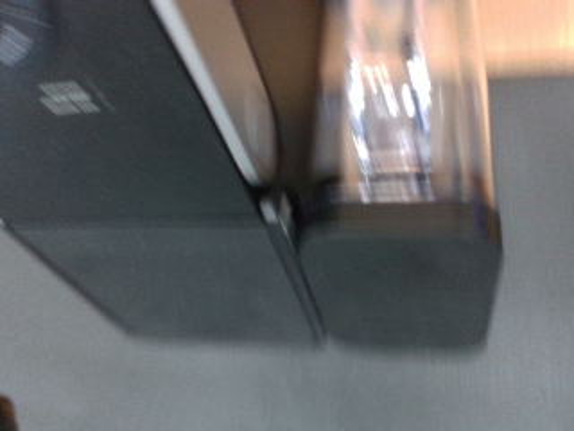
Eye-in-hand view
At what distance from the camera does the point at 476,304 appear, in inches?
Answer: around 9.1 in
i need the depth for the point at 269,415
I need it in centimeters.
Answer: around 38.4 cm
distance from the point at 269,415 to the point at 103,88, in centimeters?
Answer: around 29.4 cm
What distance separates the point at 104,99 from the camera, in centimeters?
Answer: around 15.3 cm
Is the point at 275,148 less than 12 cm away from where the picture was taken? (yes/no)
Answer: no
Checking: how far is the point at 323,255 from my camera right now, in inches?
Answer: around 8.5 in
